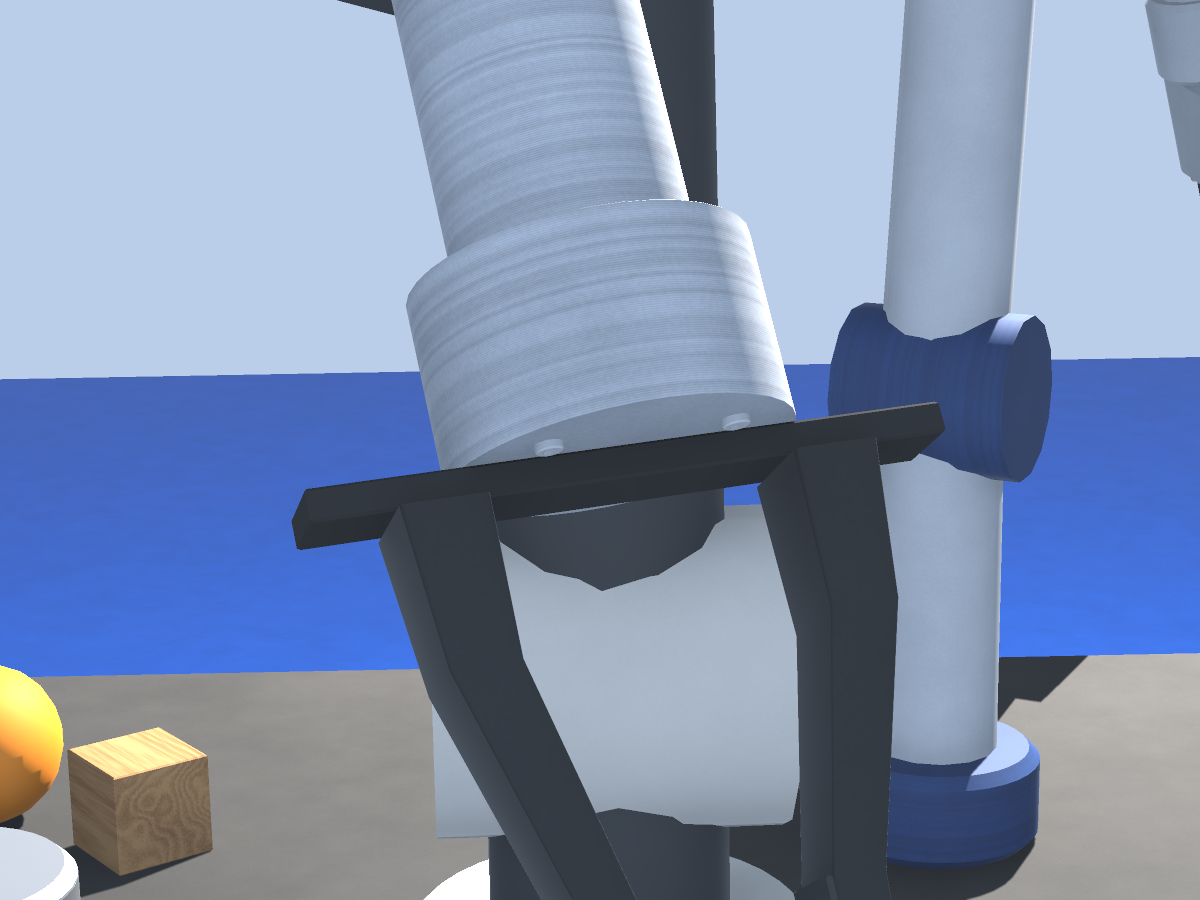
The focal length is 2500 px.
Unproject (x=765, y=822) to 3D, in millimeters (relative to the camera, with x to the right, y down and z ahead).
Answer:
(50, 111, 749)

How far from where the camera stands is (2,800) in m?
0.92

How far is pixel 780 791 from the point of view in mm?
727

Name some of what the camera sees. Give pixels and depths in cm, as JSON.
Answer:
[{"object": "block", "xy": [140, 800], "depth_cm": 89.7}]

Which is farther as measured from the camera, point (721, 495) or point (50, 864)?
point (50, 864)

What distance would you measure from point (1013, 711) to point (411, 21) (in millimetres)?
659

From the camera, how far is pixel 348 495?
418 millimetres

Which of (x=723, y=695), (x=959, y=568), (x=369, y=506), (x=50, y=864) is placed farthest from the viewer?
(x=959, y=568)

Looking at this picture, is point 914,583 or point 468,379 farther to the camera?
point 914,583

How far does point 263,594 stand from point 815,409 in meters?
1.52

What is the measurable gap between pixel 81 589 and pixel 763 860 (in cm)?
309.1

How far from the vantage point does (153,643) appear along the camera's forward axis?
3608 mm

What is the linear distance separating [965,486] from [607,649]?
210 mm

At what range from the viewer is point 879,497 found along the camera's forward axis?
0.44 meters

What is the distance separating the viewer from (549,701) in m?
0.71

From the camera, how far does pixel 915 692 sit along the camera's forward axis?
0.89m

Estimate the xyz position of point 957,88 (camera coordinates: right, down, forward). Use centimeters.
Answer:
(12.2, -12.4, 85.5)

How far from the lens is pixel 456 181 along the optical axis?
44.2 cm
